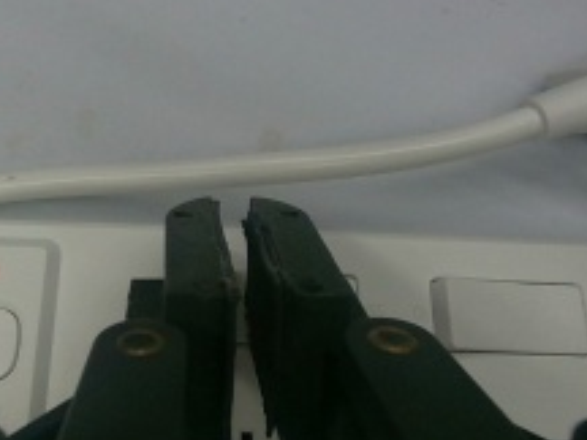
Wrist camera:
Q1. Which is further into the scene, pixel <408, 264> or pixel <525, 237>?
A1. pixel <525, 237>

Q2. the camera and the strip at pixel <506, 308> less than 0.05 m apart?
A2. no

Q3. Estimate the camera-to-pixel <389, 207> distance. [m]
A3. 0.154 m

